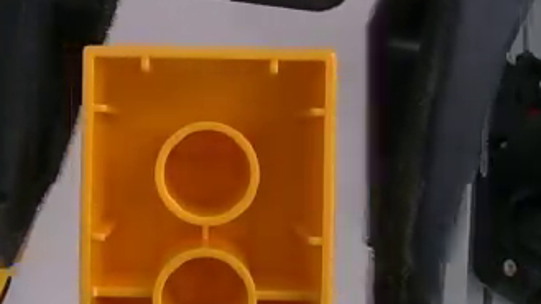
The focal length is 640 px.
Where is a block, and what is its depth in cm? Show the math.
Location: (204, 267)
Opposite edges: (81, 285), (331, 289)
Span in pixels = √((331 − 81)² + (289 − 285)²) = 250 px
Physical span ≈ 3.2 cm
Depth = focal length × physical span / span in pixels = 640 × 3.2 / 250 = 8.2 cm
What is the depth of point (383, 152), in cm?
10.7
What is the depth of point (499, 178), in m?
0.432
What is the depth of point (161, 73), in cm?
8.9
